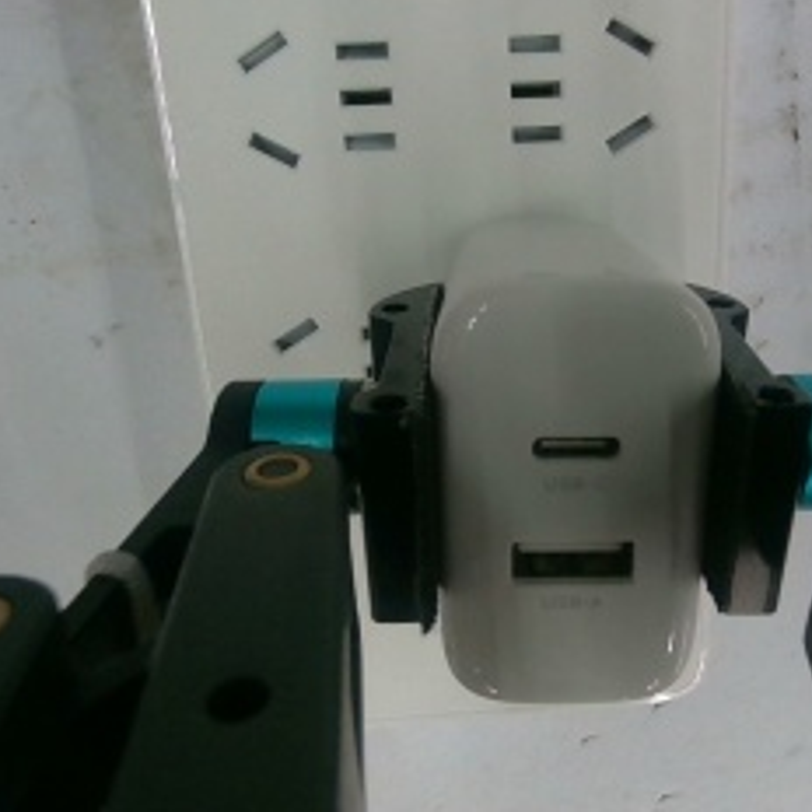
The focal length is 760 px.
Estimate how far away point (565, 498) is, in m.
0.089
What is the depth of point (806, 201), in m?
0.149
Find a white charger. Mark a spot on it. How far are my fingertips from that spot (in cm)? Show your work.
Where the fingertips would meet: pixel (549, 435), depth: about 11.2 cm
White charger: pixel (575, 365), depth: about 8.6 cm
Ahead = object depth - fingertip depth = 8.6 - 11.2 = -2.6 cm
Right of the fingertips: about 0.1 cm
Down from the fingertips: about -0.9 cm
Distance = sqrt(ahead^2 + right^2 + down^2) = sqrt((-2.6)^2 + 0.1^2 + (-0.9)^2) = 2.8 cm
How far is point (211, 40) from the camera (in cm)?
10.8
